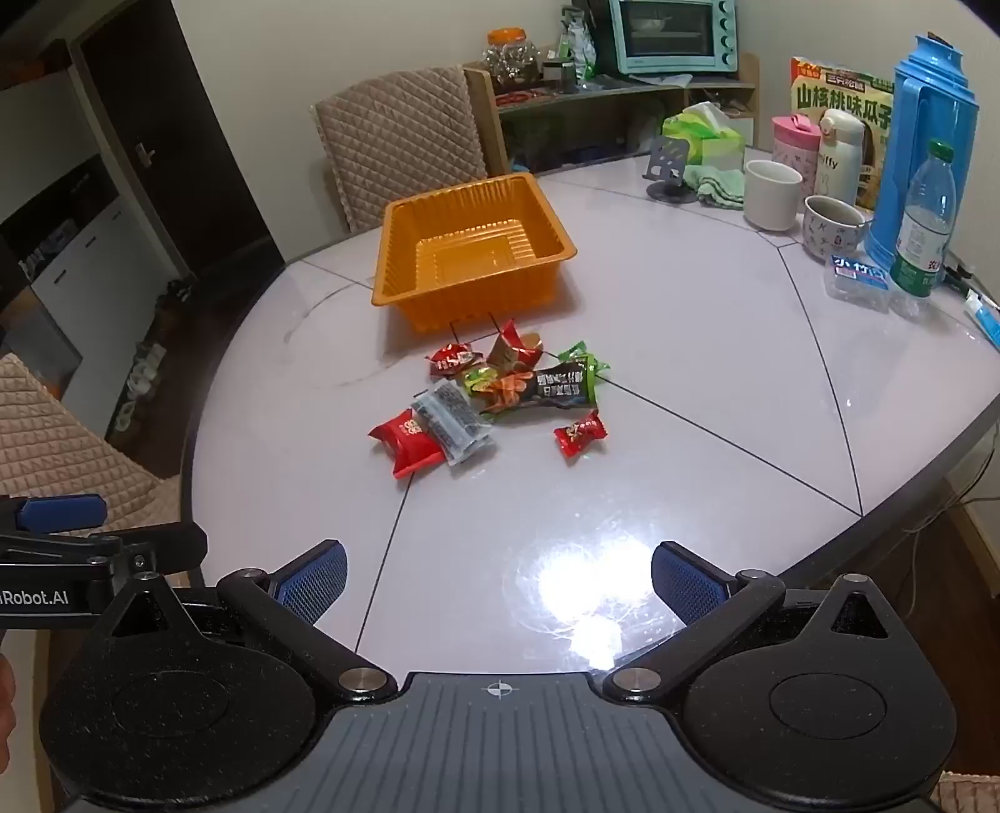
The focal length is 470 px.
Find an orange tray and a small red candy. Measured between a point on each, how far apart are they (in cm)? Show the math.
Orange tray: at (480, 246), depth ≈ 60.7 cm
Small red candy: at (414, 449), depth ≈ 38.8 cm
Difference across the image ≈ 27.3 cm
Depth difference = 60.7 − 38.8 = 21.9 cm
Total distance = √(difference across the image² + depth difference²) = √(27.3² + 21.9²) = 35.0 cm
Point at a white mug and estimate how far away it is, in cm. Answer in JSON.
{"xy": [772, 196], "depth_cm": 48.6}
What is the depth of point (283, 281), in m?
0.682
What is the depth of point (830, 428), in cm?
34.1
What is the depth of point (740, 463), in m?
0.343
